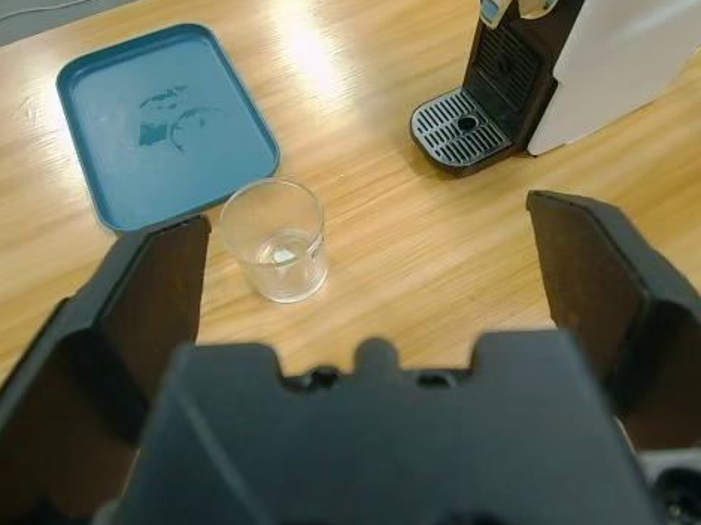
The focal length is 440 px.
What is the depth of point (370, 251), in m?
0.39
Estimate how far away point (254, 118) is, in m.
0.45
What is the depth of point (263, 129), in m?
0.44
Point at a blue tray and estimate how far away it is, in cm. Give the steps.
Position in the image: (161, 124)
Opposite edges: (77, 155), (248, 96)
Size in pixels = sqrt((248 - 77)^2 + (155 - 96)^2) = 181 px
Physical size ≈ 17.3 cm
Distance = focal length * physical size / size in pixels = 440 * 17.3 / 181 = 42.1 cm
